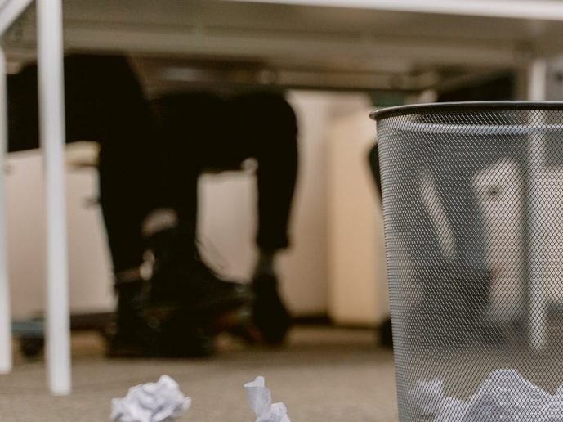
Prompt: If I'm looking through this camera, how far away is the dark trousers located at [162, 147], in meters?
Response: 2.91

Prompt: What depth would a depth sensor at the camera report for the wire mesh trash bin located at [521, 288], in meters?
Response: 1.57

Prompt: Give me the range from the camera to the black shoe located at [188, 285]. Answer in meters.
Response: 2.75

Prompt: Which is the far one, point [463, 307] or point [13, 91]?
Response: point [13, 91]

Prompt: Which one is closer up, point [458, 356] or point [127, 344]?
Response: point [458, 356]

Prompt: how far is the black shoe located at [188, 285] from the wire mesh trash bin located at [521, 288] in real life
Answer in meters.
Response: 1.28

